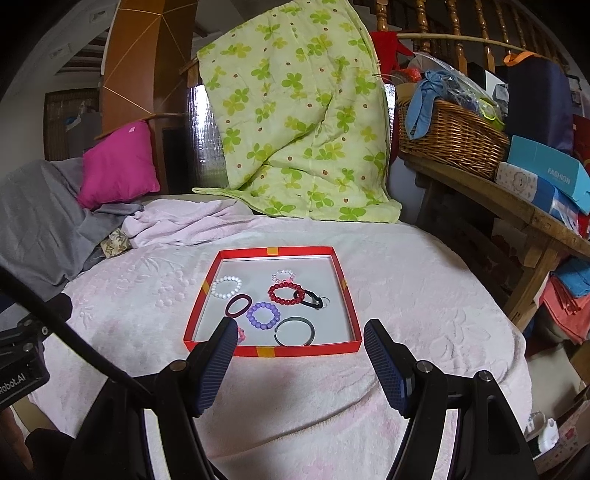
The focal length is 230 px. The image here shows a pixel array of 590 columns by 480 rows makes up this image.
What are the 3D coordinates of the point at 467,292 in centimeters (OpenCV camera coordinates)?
(40.4, 7.7, 42.8)

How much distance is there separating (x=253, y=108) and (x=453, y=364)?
3.595 ft

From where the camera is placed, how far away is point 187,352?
304mm

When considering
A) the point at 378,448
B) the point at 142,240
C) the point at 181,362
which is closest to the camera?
the point at 181,362

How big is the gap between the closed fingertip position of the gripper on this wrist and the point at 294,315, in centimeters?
25.2

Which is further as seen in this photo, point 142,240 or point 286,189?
point 286,189

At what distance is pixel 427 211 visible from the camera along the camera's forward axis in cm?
104.2

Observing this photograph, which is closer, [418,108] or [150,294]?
[150,294]

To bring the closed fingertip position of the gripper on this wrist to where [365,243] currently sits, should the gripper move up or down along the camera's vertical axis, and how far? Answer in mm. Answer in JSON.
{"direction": "up", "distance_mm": 84}

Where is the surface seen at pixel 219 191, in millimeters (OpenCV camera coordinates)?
(-301, -259, 796)

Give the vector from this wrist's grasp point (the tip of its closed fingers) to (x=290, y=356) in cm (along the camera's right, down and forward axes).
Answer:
(-1.4, 10.3, 17.9)

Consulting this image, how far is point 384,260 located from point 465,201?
2.373 ft

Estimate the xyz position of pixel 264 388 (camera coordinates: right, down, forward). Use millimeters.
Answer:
(-46, 170, 266)

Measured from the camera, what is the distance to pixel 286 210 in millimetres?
790

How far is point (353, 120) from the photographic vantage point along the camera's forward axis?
842mm

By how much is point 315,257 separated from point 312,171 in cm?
49.5

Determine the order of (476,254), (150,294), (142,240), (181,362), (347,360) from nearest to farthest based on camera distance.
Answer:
(181,362) < (347,360) < (150,294) < (142,240) < (476,254)

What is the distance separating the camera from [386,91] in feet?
2.438

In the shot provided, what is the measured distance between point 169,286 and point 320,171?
2.297 feet

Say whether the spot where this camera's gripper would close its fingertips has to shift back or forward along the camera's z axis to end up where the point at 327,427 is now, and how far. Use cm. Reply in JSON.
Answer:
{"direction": "forward", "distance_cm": 8.1}

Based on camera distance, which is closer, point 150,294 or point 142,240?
point 150,294

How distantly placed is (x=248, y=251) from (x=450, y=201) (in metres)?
1.041

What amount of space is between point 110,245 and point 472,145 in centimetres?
122.3

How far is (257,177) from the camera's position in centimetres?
94.6

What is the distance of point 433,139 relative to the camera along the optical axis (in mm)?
564

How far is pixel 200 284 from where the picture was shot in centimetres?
44.8

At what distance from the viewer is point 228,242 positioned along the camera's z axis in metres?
0.635
